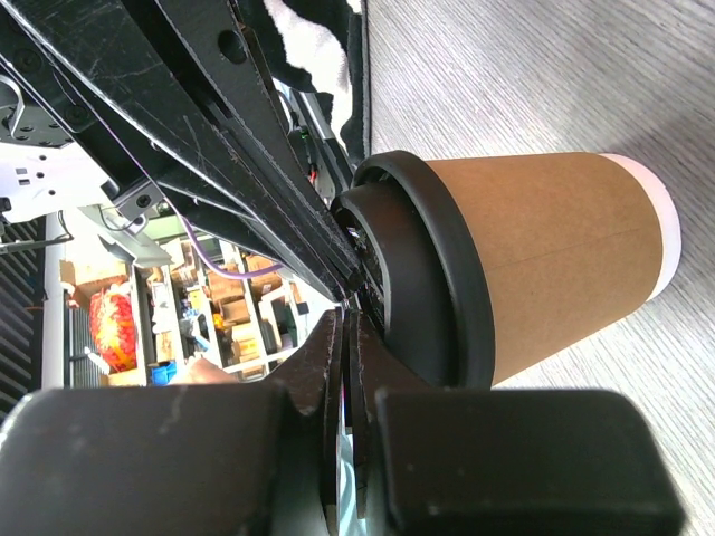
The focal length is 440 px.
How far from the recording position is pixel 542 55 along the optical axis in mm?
181

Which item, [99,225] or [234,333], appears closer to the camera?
[99,225]

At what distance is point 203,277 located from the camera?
3.590 metres

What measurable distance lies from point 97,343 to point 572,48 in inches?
149.74

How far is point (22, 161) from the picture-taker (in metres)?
0.401

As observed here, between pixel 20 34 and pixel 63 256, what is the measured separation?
4104mm

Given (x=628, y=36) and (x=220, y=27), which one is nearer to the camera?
(x=220, y=27)

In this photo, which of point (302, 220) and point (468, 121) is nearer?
point (302, 220)

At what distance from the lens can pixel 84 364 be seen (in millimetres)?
3295

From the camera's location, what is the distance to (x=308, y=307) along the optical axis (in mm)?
925

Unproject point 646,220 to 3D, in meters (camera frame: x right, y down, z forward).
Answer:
(0.092, -0.015, 0.139)

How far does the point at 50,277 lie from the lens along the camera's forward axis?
11.396 feet

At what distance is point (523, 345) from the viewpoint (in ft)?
0.405

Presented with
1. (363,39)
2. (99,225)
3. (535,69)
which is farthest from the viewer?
(99,225)

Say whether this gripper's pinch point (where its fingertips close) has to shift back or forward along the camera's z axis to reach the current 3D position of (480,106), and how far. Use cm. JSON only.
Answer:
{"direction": "forward", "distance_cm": 7.9}

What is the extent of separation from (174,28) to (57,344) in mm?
3944

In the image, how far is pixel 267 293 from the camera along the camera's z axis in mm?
3718

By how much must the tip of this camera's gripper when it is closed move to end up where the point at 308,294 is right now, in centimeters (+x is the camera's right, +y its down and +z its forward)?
(-10.0, 3.7, 74.9)

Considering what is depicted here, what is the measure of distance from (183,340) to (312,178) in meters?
3.189

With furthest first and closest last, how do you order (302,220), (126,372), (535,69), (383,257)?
(126,372) > (535,69) > (302,220) > (383,257)

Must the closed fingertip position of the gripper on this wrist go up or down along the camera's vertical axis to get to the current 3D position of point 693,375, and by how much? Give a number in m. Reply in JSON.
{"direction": "down", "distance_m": 0.020}

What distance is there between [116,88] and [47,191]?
0.380 metres

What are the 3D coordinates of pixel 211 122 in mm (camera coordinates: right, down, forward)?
(-43, -43, 128)

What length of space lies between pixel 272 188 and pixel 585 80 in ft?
0.411

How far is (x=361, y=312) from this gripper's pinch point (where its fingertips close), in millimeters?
12

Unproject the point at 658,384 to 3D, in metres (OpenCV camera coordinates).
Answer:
(0.115, 0.045, 0.166)

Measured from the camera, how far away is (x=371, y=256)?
13.4 cm
